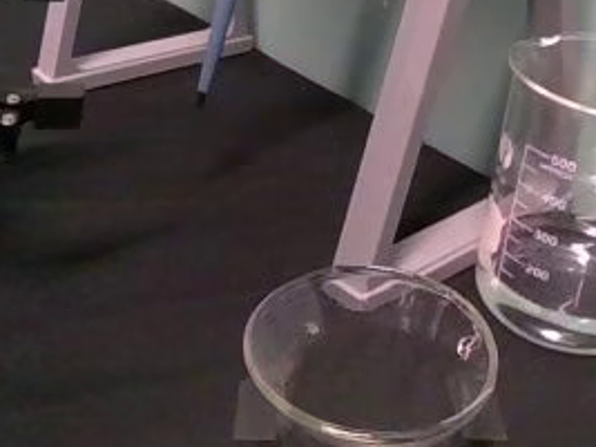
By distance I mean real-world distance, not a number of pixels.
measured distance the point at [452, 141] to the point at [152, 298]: 223 millimeters
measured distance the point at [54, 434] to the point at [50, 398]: 19 millimeters
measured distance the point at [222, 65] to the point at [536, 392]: 353 millimeters
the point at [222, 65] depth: 627 millimeters
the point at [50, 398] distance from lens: 344 millimeters
